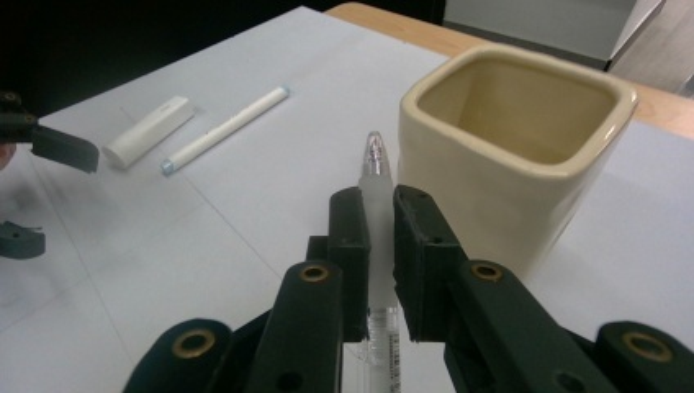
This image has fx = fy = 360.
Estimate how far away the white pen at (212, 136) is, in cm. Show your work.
Physical span ≈ 14.0 cm
Opposite edges: (163, 170), (285, 88)
Apparent span = √((285 - 163)² + (170 - 88)²) = 147 px
Depth = focal length × physical span / apparent span = 360 × 14.0 / 147 = 34.3 cm
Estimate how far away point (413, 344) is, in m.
0.193
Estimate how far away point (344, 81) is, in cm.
38.1
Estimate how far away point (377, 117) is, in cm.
33.3
